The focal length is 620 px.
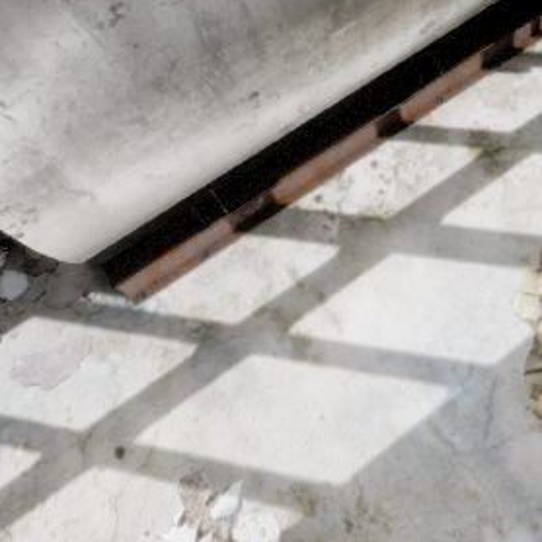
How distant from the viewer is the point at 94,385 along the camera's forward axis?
5.23 metres

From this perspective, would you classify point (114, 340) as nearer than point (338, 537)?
No

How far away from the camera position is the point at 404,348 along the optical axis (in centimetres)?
459

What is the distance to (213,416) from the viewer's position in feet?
15.9

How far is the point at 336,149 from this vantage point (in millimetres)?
5205

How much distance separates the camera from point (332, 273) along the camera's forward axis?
4989mm

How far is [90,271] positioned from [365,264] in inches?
92.1

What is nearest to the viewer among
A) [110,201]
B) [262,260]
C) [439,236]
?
[110,201]

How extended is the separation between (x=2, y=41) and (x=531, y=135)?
394 cm

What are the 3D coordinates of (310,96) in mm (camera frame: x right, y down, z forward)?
(270, -1169, 4047)

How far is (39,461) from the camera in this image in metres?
5.12

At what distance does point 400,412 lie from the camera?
4.43 meters

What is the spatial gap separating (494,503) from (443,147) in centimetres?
275

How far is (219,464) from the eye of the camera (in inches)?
185

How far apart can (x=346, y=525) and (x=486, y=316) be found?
65.3 inches

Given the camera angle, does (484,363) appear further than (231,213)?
No

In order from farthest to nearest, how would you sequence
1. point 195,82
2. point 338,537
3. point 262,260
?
point 262,260, point 338,537, point 195,82

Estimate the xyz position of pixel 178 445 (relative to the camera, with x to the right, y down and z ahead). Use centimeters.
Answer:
(-59, 117, 484)

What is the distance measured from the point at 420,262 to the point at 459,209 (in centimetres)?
55

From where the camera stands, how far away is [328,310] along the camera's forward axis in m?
4.88

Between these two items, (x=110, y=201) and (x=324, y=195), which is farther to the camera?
(x=324, y=195)

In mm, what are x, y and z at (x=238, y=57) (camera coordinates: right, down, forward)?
(-172, -1193, 3407)

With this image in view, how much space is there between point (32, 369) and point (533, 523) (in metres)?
3.83
